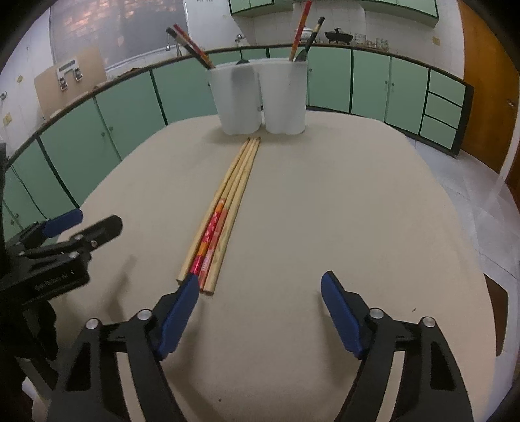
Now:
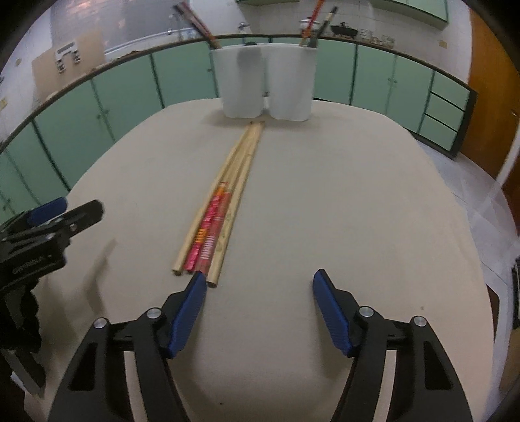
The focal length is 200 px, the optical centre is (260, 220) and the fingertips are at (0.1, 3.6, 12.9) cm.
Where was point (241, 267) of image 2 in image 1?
[236, 277]
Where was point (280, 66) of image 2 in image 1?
[272, 82]
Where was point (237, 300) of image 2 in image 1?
[232, 307]
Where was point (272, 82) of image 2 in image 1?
[266, 98]
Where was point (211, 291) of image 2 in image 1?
[208, 299]
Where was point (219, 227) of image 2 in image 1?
[216, 241]
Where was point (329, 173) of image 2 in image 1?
[322, 185]
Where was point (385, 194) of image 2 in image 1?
[379, 202]
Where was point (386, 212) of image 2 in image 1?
[380, 220]
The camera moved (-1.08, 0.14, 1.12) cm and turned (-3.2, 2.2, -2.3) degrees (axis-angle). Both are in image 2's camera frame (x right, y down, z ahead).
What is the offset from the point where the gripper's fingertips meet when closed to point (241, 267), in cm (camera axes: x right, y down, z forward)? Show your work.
In image 1: (236, 277)
Lens distortion: small
Corrected for the turn = (236, 277) rotated by (3.2, -2.2, 2.3) degrees = (227, 264)
Disparity in x = 227 - 241 = -14 px
Pixels from centre = 227 - 260 = -33 px
Depth = (focal length * move right - pixels from centre * move ahead) / disparity = (200 * (-1.08) - (-33) * 1.12) / (-14) = (-216 - (-36.96)) / (-14) = -179.04 / (-14) = 12.8 cm
Right of the camera = (x - centre x) * depth / focal length = (241 - 260) * 12.8 / 200 = -1.2 cm
Down from the camera = (y - centre y) * depth / focal length = (267 - 220) * 12.8 / 200 = 3.0 cm
From the fingertips = (right, down, depth) - fingertips = (-1.2, 3.0, 12.8) - (0.1, 3.6, 12.9) = (-1.3, -0.6, -0.1) cm
Would the fingertips close on that exact spot? yes
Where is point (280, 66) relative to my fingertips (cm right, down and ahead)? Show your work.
In image 1: (272, 82)
Lens distortion: too large to triangulate
Depth by eye: about 20.5 cm
Right of the camera: about 2.7 cm
Down from the camera: about -20.6 cm
From the fingertips = (right, down, depth) - fingertips = (2.7, -20.6, 20.5) - (0.1, 3.6, 12.9) = (2.6, -24.2, 7.6) cm
Would the fingertips close on that exact spot? no
